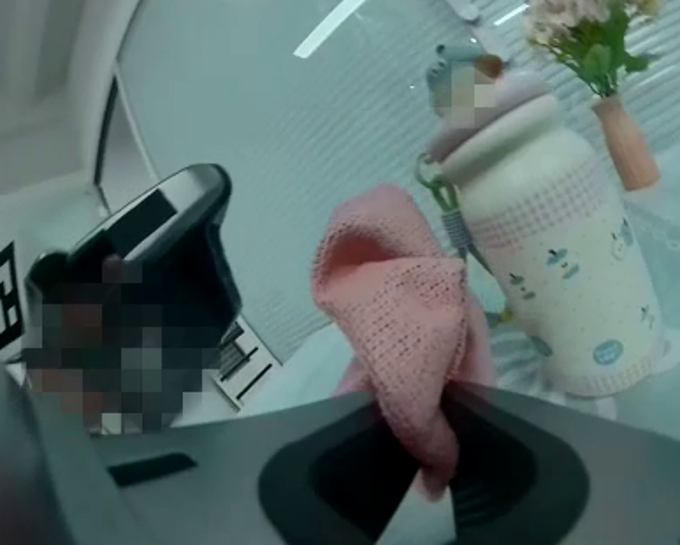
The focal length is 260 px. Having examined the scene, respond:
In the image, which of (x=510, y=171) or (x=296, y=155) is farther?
(x=296, y=155)

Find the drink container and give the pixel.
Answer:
(552, 250)

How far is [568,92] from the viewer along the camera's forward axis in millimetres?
276

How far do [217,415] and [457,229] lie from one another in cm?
203.0

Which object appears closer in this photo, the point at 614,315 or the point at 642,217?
the point at 614,315

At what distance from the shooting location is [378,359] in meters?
0.078

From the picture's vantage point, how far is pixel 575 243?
7.3 cm

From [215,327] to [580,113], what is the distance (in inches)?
22.88

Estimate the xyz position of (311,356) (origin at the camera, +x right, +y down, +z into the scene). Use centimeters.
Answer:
(-6.5, 18.1, 59.0)

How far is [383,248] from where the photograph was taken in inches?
3.77

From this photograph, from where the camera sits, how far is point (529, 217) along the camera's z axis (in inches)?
3.15

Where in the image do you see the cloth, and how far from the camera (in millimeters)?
(390,312), 82 millimeters

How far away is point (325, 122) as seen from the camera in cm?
56.5

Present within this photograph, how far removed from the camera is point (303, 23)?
0.491 m

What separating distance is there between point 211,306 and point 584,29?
0.427m

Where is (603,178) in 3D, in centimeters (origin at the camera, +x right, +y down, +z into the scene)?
(10.3, -3.8, 6.7)

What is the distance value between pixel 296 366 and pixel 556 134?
2.037ft

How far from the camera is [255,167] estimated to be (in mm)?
728

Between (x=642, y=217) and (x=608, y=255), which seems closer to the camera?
(x=608, y=255)
